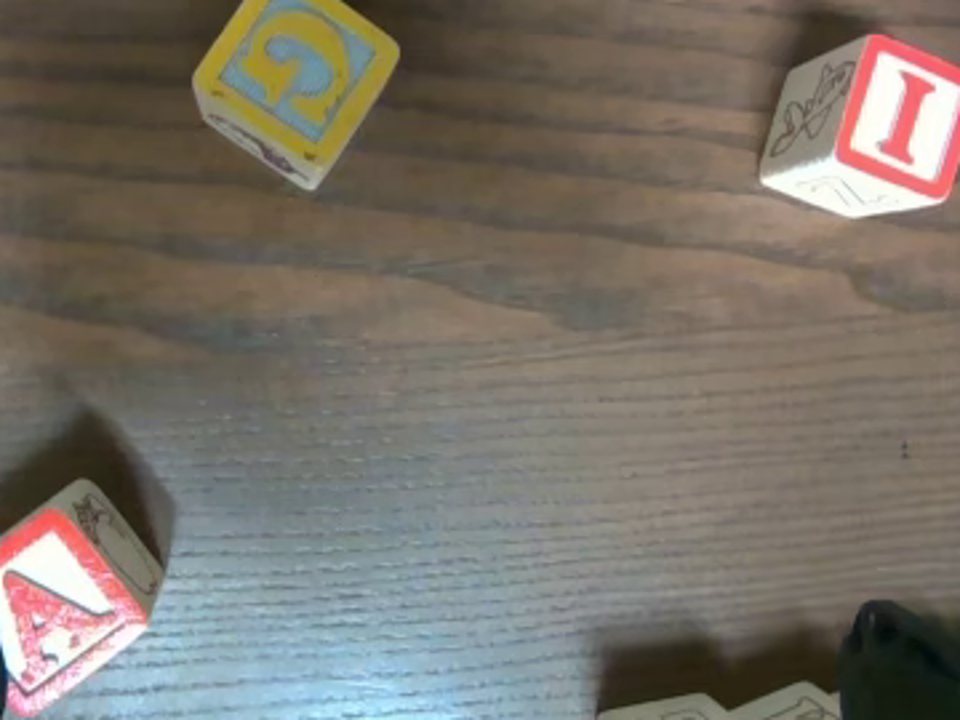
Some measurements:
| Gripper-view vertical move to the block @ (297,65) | up |
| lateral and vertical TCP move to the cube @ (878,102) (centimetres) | right by 10.2; up by 3.7 |
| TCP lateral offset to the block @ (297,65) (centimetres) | left by 2.2 |
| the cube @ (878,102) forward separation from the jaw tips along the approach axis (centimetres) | 12.2 |
